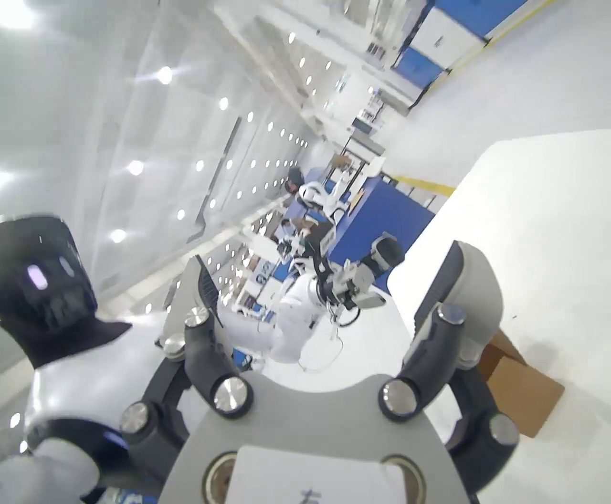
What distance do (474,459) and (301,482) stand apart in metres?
0.046

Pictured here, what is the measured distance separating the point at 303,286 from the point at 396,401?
405mm

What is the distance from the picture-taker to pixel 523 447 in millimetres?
272

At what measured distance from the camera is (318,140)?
5.909m

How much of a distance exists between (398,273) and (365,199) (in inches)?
31.39

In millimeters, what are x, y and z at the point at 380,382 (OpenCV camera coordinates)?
(17, 37, 60)

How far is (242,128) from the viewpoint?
5241mm

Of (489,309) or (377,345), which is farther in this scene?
(377,345)

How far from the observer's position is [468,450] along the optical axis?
0.188 feet

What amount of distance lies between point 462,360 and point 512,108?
9.470 feet

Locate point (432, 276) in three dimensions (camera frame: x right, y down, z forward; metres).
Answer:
(0.316, 0.095, 0.634)

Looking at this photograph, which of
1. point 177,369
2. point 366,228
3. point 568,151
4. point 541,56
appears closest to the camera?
point 177,369

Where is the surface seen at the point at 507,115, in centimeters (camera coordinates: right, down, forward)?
(172.7, -115.9, 204.0)

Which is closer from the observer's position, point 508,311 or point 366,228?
point 508,311

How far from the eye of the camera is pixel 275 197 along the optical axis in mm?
6228

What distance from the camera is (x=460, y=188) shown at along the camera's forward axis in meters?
0.747

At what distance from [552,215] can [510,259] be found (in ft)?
0.352

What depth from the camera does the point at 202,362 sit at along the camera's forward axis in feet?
0.209

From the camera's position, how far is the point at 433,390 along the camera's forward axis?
2.38 inches

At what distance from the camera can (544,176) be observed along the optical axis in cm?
47.4

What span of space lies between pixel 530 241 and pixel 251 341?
0.629m

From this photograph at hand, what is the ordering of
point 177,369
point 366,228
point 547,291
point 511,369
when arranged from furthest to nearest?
point 366,228
point 547,291
point 511,369
point 177,369

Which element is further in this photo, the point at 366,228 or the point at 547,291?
the point at 366,228
